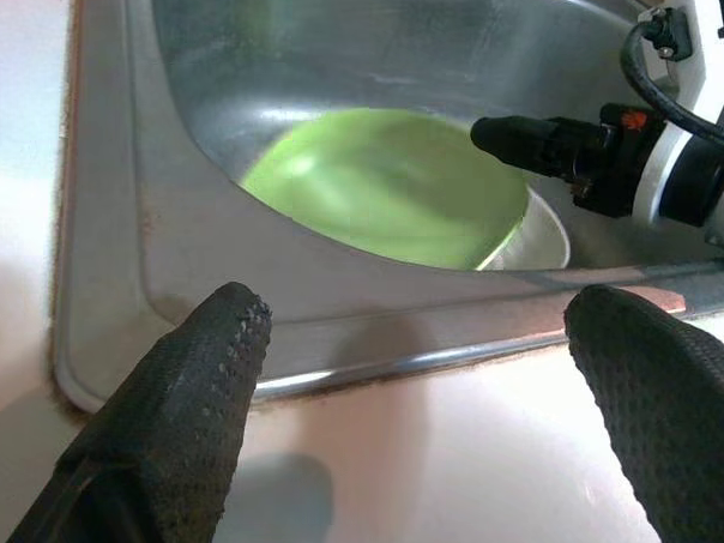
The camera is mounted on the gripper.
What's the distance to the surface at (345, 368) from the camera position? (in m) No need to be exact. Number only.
0.15
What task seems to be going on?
Possibly handling dishes in a sink
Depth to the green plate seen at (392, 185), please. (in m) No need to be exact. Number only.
0.38
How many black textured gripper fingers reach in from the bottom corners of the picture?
There are two black textured gripper fingers.
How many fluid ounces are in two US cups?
16 fluid ounces
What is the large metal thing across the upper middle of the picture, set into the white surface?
It is a stainless steel sink basin with a metal rim.
